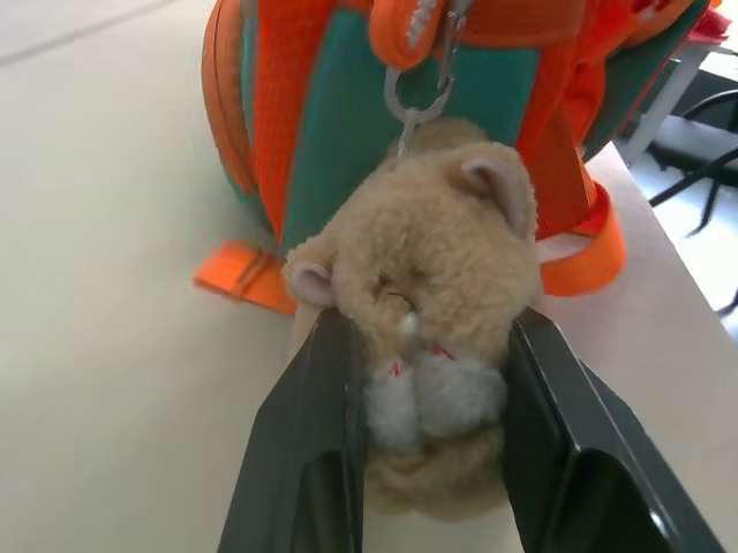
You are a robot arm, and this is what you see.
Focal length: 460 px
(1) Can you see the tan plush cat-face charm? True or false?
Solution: True
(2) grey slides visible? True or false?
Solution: False
